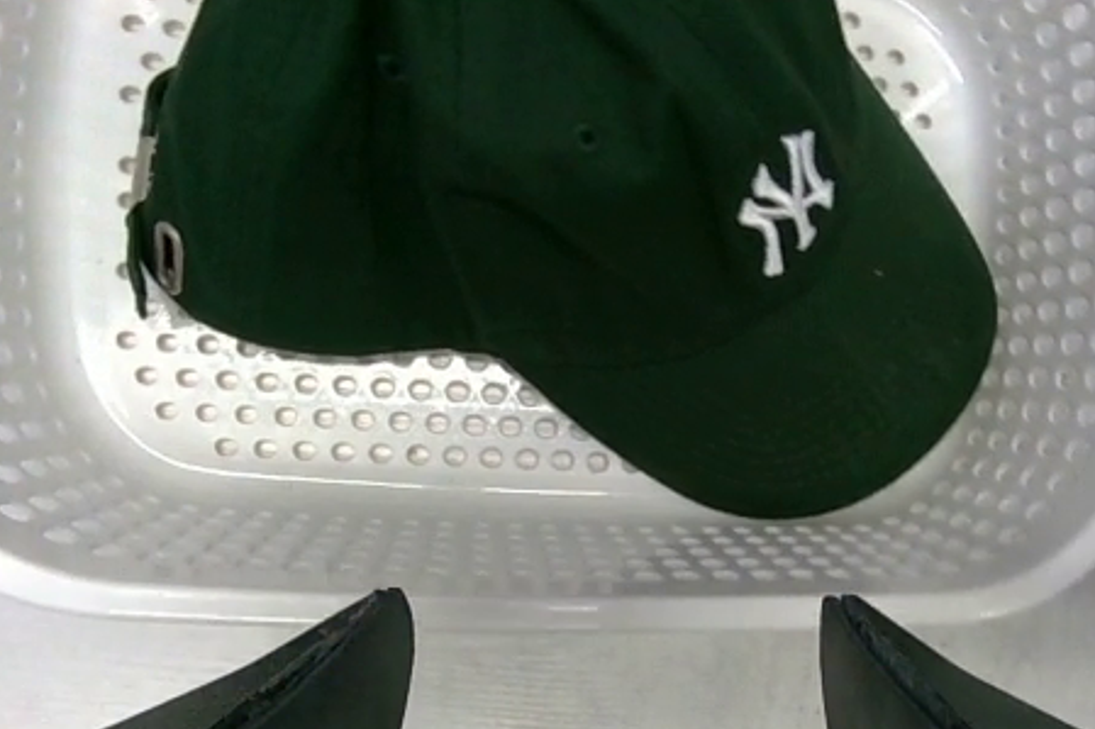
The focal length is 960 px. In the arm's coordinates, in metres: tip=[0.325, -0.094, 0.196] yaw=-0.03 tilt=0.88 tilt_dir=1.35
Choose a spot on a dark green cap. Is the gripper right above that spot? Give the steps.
Dark green cap: at (576, 142)
Going straight down, the gripper lands at: (537, 546)
Error right in the picture: about 0.003 m
Error up in the picture: about 0.099 m
Picture right, in the arm's axes = (cos(yaw), sin(yaw)) = (cos(-0.03), sin(-0.03)) = (1.000, -0.030)
Picture up, in the arm's axes = (-sin(yaw), cos(yaw)) = (0.030, 1.000)
Move = error right * picture right + error up * picture up = 0.003 * (1.000, -0.030) + 0.099 * (0.030, 1.000) = (0.006, 0.099) m
New position = tip + move = (0.325, -0.094) + (0.006, 0.099) = (0.331, 0.005) m
Length of the move = sqrt(0.006^2 + 0.099^2) = 0.099 m
Lined up (within 0.02 m)? 0.099 >= 0.02, so no
